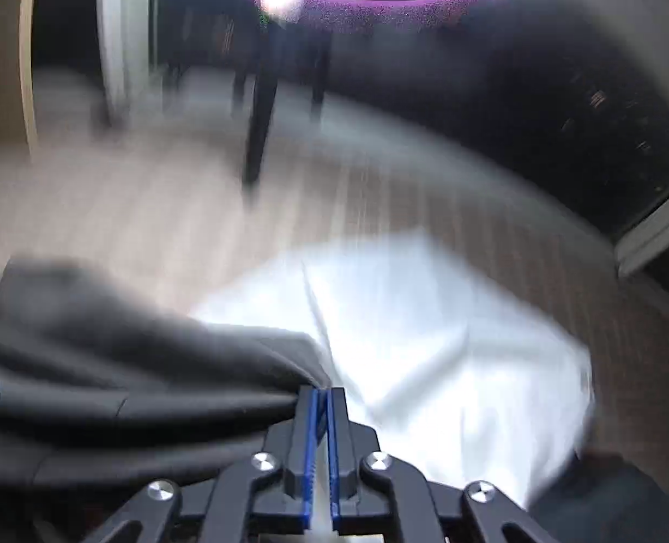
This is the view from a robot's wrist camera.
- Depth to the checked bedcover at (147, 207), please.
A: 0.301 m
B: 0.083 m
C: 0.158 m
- A
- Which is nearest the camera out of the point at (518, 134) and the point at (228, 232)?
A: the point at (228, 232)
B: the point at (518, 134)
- A
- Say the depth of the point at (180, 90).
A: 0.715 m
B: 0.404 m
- B
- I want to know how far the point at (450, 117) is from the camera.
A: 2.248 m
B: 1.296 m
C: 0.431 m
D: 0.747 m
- C
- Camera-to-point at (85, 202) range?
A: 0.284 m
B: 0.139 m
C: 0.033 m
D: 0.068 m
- A
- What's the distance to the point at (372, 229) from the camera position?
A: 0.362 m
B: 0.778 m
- A
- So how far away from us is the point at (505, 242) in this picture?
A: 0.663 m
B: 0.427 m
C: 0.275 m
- B
